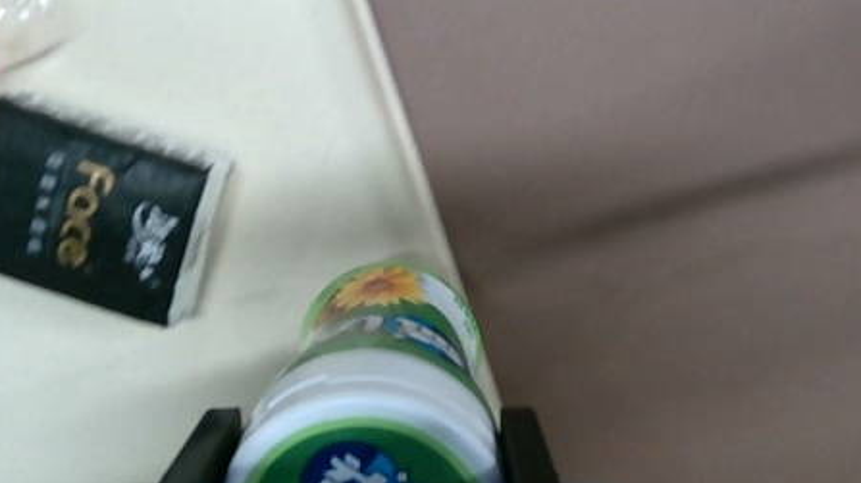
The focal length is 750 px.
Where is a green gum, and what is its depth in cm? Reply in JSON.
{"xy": [378, 441], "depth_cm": 12.7}
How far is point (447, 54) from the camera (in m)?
0.23
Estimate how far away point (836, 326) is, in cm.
24.4
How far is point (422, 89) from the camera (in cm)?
23.7
